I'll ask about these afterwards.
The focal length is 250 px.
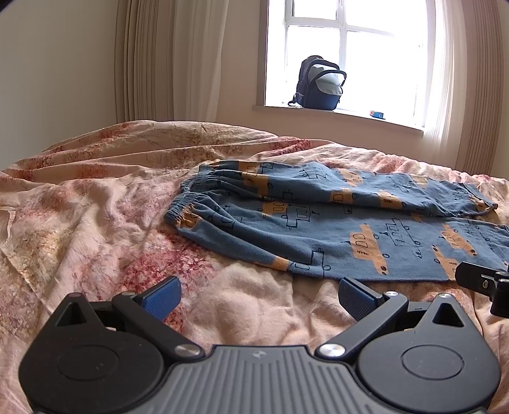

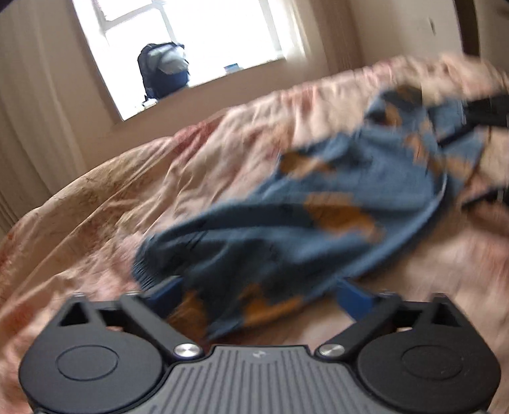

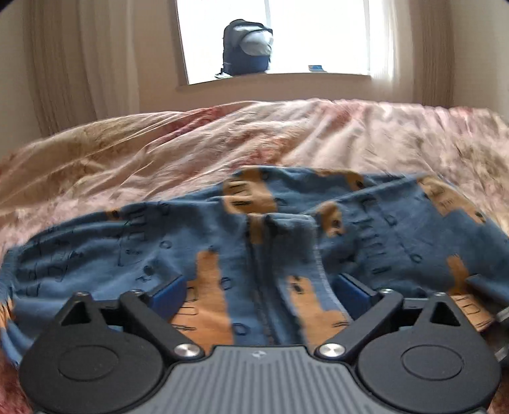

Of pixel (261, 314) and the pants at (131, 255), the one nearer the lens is pixel (261, 314).
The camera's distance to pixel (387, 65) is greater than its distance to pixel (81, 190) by 0.941 m.
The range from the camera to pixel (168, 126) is 0.399 m.
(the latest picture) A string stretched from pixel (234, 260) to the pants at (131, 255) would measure 0.088 m.
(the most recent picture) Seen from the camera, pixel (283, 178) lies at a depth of 0.233 m.
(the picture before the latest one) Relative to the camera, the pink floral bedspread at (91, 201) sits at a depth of 0.393 m.
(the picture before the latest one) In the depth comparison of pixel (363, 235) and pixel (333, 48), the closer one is pixel (363, 235).
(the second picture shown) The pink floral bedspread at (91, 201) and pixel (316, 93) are 0.538 m apart.
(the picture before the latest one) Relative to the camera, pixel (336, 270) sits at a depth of 0.183 m.
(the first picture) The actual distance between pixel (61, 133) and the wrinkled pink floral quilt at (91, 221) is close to 1.786 m.
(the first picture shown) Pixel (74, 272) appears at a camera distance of 0.213 m.
